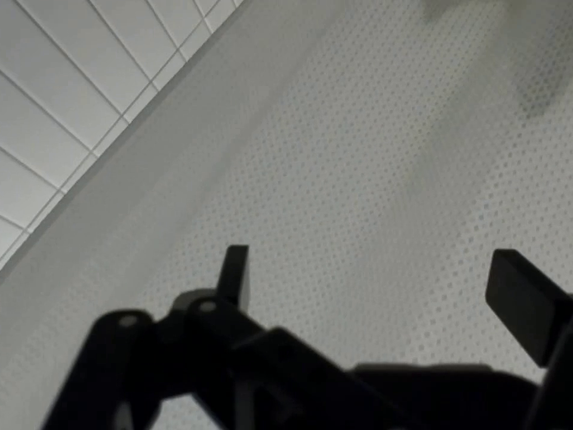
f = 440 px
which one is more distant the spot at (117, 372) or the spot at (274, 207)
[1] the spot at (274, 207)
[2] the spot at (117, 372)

1

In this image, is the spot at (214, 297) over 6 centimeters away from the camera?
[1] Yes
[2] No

1

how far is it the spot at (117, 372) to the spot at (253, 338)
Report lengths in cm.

3 centimeters.

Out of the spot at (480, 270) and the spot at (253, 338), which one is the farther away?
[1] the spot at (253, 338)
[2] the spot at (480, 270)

2

